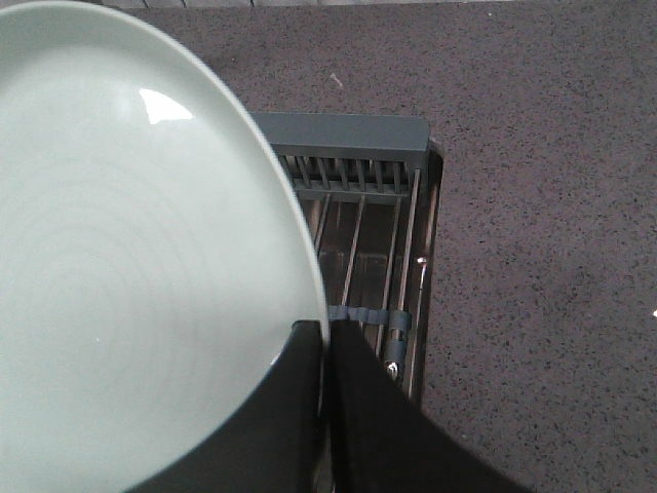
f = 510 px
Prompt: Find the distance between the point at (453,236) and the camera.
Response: I'd estimate 37 cm.

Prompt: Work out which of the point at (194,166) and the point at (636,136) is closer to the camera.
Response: That's the point at (194,166).

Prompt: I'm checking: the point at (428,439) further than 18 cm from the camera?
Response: no

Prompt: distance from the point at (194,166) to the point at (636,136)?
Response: ~37 cm

